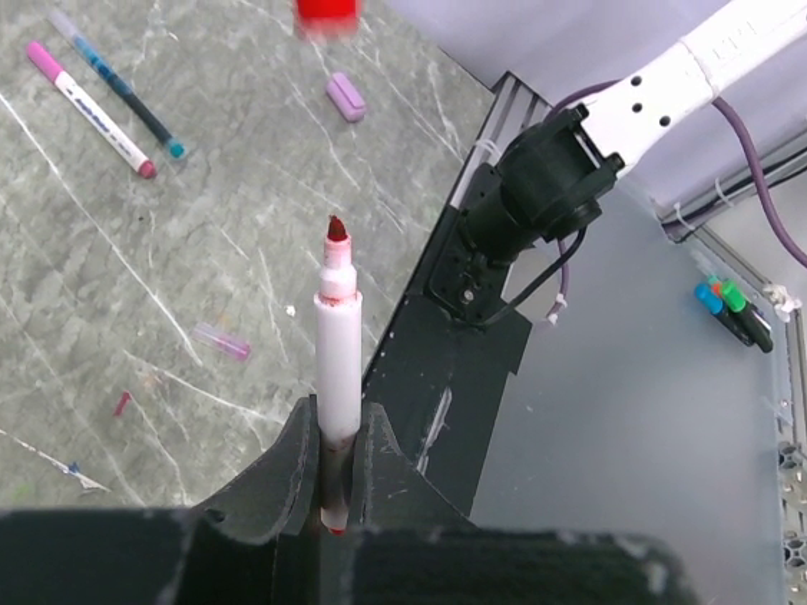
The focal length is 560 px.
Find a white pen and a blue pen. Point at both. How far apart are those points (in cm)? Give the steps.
White pen: at (39, 56), depth ≈ 39.4 cm
Blue pen: at (62, 22), depth ≈ 42.1 cm
Offset in the image plane ≈ 4.0 cm
Depth offset = 42.1 − 39.4 = 2.7 cm
Straight-line distance = √(offset in the image plane² + depth offset²) = √(4.0² + 2.7²) = 4.8 cm
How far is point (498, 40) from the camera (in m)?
0.68
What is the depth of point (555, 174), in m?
0.42
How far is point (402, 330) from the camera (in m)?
0.46
